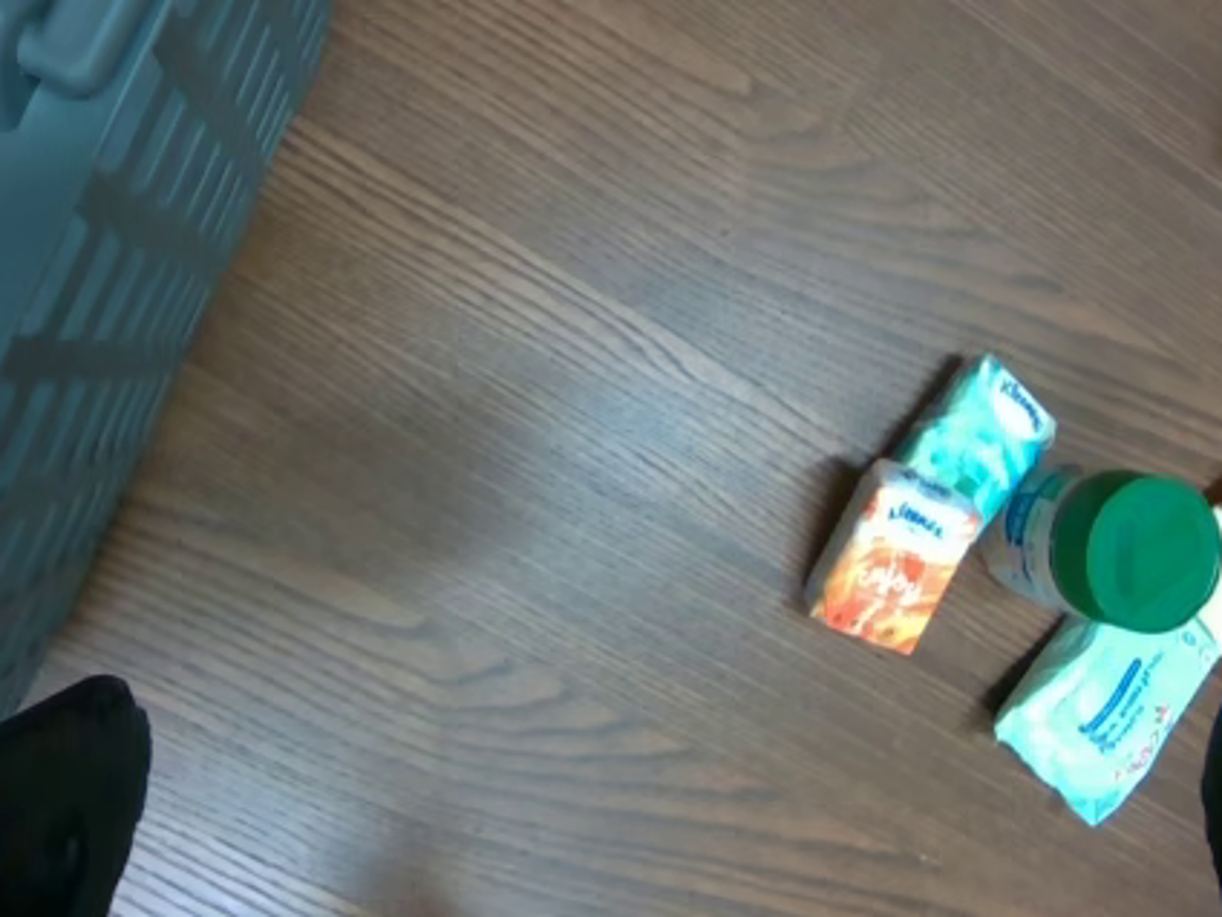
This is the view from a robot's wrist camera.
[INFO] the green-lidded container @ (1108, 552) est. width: 6.2 cm.
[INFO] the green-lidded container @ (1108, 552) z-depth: 37.7 cm.
